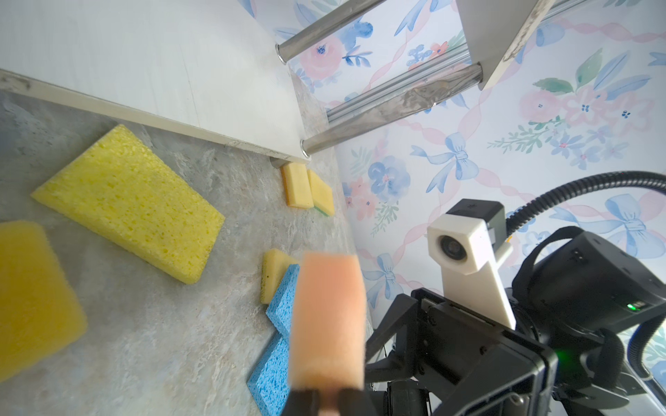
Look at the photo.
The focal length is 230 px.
> Quick one: the pale yellow sponge at 116,189 narrower than 0.031 m? Format: JSON
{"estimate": false}
> Which way along the image's horizontal axis does the pale yellow sponge at 116,189 need to go to meet the bright yellow sponge at 276,260? Reply with left or right. Format: JSON
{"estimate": "right"}
> Would carrying the pale yellow sponge at 116,189 to the bright yellow sponge at 276,260 move it farther from the camera or closer to the camera? Format: JSON
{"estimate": "farther"}
